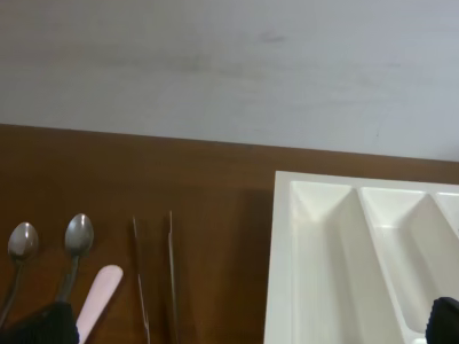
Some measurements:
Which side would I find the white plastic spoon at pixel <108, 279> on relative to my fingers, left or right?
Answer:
left
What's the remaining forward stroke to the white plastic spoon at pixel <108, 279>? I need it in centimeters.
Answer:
19.2
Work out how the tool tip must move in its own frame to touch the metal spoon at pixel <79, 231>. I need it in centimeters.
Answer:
left by 17.7, down by 13.1, forward by 24.4
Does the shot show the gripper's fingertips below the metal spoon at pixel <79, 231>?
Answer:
yes
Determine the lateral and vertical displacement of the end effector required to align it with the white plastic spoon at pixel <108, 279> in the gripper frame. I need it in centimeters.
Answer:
left by 13.3, down by 14.8
